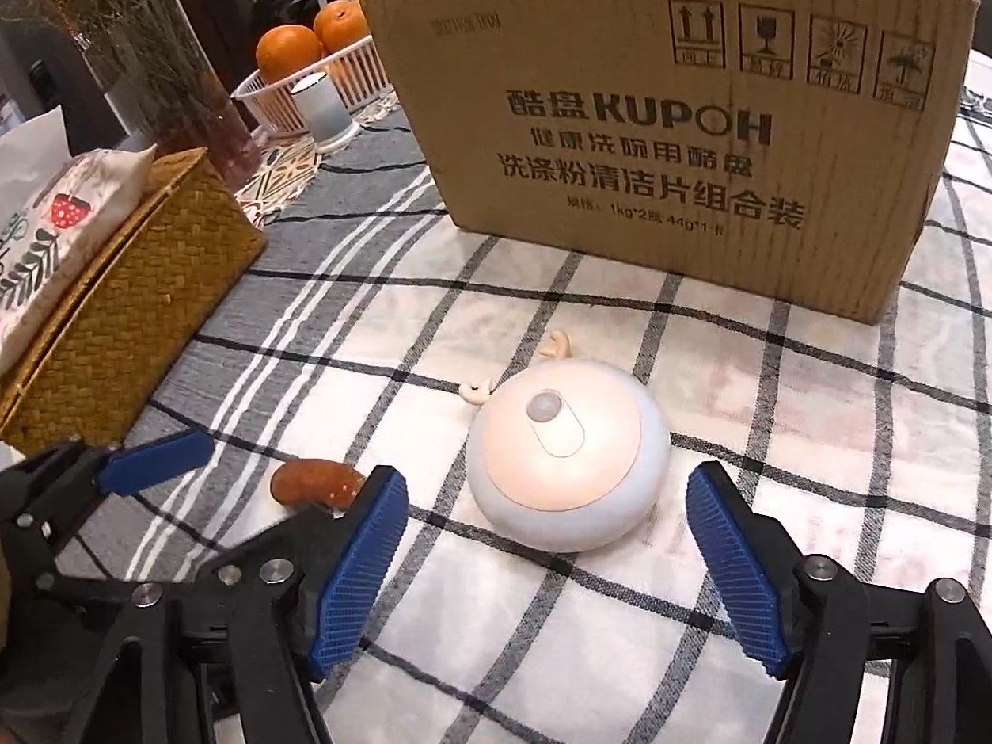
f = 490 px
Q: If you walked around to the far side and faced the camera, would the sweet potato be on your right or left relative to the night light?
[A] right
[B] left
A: A
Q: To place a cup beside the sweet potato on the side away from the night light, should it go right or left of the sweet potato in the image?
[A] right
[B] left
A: B
